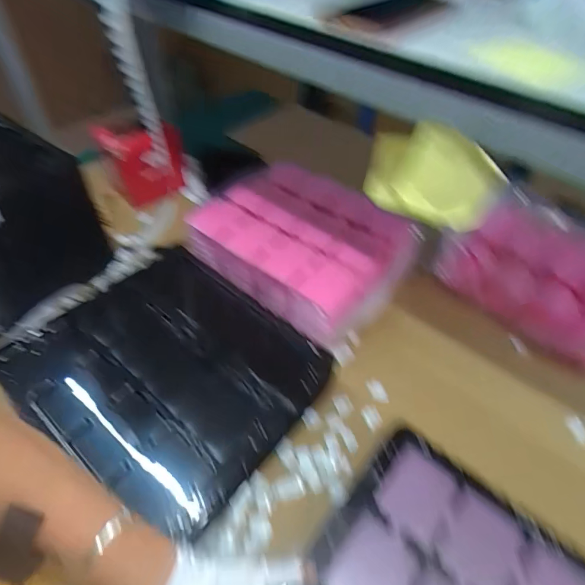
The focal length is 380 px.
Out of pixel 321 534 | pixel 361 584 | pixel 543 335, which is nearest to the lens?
pixel 361 584

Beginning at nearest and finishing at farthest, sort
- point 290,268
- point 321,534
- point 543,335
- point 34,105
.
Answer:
1. point 321,534
2. point 290,268
3. point 543,335
4. point 34,105

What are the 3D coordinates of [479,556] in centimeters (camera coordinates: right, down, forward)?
(20.3, 28.7, 41.7)

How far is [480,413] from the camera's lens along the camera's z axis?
595mm

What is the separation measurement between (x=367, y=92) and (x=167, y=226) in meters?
0.66

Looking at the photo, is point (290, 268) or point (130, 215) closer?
point (290, 268)

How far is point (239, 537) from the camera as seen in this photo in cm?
48.1

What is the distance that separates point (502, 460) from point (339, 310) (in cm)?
32.5

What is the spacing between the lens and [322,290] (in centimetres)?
60.8

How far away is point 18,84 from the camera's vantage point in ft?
2.53

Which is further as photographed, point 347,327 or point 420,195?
point 347,327

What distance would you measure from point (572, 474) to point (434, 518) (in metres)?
0.25

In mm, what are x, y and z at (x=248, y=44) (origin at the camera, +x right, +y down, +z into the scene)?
(-44, -244, 377)

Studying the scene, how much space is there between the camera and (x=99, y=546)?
31.6 centimetres

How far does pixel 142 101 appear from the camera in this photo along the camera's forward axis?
56.9 centimetres

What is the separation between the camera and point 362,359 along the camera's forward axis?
66.5 cm

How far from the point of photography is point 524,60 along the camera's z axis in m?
0.33

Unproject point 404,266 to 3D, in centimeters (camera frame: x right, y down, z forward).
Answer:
(21.4, -4.9, 73.1)

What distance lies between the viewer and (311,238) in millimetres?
684

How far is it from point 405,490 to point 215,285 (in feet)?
1.40

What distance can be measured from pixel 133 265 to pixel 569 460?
82.5 cm

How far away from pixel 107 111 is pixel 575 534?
46.08 inches

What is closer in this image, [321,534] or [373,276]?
[321,534]
